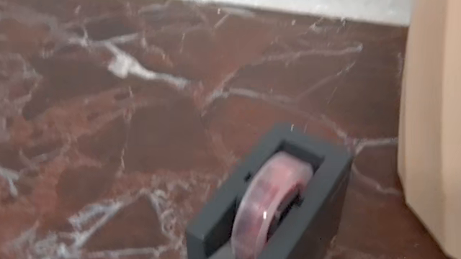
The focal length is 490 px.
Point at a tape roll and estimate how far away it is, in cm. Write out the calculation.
Position in the image: (282, 177)
Edge pixels: (233, 251), (295, 157)
Size in pixels = sqrt((295 - 233)**2 + (251 - 157)**2) = 113 px
Physical size ~ 4.8 cm
Depth = focal length * physical size / size in pixels = 490 * 4.8 / 113 = 20.8 cm
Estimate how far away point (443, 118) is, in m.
0.209
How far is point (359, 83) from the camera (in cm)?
36.1
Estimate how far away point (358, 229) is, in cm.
27.3
